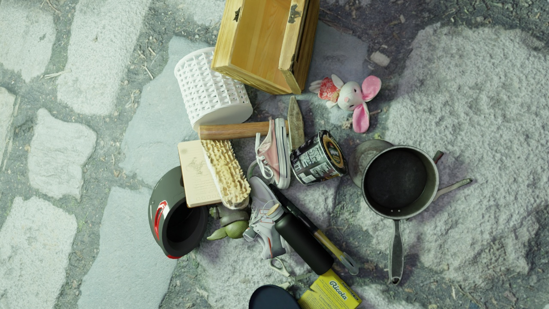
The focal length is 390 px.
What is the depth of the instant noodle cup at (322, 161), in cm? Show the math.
Edges: (292, 170), (341, 149)
Physical size across the view ~ 14.2 cm
Size in the image = sqrt((341 - 292)**2 + (170 - 149)**2) = 53 px
Depth = focal length * physical size / size in the image = 390 * 14.2 / 53 = 104.5 cm
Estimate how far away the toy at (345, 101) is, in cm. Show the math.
Edges: (309, 87), (381, 87)
Physical size across the view ~ 19.6 cm
Size in the image = 381 - 309 = 72 px
Depth = focal length * physical size / size in the image = 390 * 19.6 / 72 = 106.2 cm
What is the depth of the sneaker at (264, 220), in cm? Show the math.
Edges: (257, 176), (267, 259)
Physical size across the view ~ 22.9 cm
Size in the image = sqrt((267 - 257)**2 + (259 - 176)**2) = 84 px
Depth = focal length * physical size / size in the image = 390 * 22.9 / 84 = 106.3 cm
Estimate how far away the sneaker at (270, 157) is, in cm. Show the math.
Edges: (271, 119), (278, 188)
Physical size across the view ~ 18.5 cm
Size in the image = sqrt((278 - 271)**2 + (188 - 119)**2) = 69 px
Depth = focal length * physical size / size in the image = 390 * 18.5 / 69 = 104.6 cm
